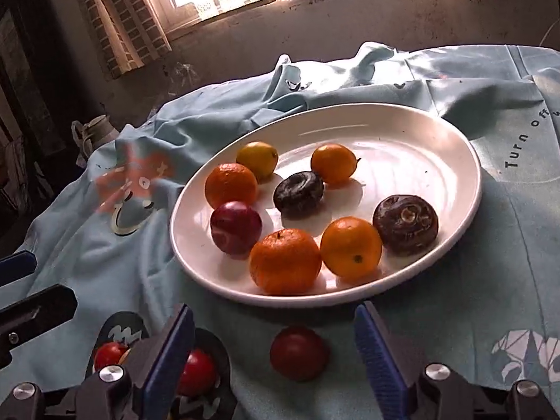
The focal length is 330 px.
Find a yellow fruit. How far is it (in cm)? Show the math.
Location: (258, 156)
Edges: (245, 145), (273, 170)
Size in the image = √((273 − 245)² + (170 − 145)²) = 38 px
True size ≈ 3.7 cm
Depth = focal length × true size / size in the image = 330 × 3.7 / 38 = 32.1 cm
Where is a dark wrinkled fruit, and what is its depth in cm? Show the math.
Location: (296, 197)
Edges: (276, 207), (324, 183)
Size in the image = √((324 − 276)² + (207 − 183)²) = 54 px
True size ≈ 4.3 cm
Depth = focal length × true size / size in the image = 330 × 4.3 / 54 = 26.3 cm
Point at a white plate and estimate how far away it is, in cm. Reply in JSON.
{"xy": [408, 151], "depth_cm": 28.1}
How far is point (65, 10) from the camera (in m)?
1.07
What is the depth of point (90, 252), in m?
0.33
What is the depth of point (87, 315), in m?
0.26
